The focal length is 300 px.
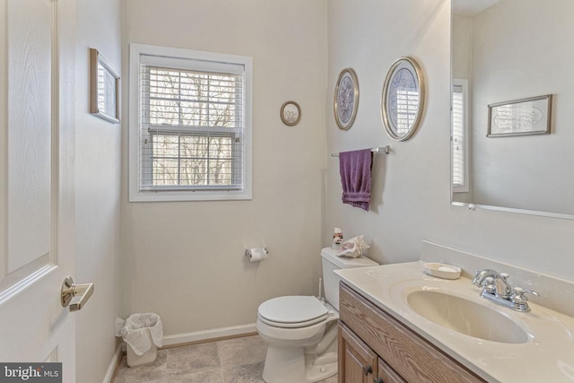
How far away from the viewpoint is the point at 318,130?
2.65 metres

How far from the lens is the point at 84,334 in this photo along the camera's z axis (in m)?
1.39

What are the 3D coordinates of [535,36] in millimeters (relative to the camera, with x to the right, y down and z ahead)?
(873, -544, 1064)

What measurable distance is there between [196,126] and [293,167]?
0.85 metres

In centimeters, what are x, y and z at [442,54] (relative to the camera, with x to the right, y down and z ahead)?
(73, -65, 143)

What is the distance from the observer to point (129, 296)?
87.2 inches

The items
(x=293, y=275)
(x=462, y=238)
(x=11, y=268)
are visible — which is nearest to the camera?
(x=11, y=268)

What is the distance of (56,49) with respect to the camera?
73cm

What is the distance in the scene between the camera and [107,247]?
1799 mm

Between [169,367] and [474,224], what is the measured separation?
204 centimetres

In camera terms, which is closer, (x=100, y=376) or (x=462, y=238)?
(x=462, y=238)

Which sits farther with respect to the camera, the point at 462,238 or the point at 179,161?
the point at 179,161

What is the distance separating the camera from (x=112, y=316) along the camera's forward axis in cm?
195

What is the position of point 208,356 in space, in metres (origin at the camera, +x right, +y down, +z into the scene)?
(-0.56, 1.18, 2.18)

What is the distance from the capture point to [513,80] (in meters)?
1.14

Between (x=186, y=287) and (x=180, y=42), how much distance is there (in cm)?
186

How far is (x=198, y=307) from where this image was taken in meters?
2.37

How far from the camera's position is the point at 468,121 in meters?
1.32

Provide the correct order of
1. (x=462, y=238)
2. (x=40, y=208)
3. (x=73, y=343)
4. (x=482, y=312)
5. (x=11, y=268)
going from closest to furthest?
(x=11, y=268)
(x=40, y=208)
(x=73, y=343)
(x=482, y=312)
(x=462, y=238)

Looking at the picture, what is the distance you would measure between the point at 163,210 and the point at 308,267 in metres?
1.28

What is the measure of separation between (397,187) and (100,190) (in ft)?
5.44

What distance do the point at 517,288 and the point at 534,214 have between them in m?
0.27

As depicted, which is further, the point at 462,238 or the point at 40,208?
the point at 462,238
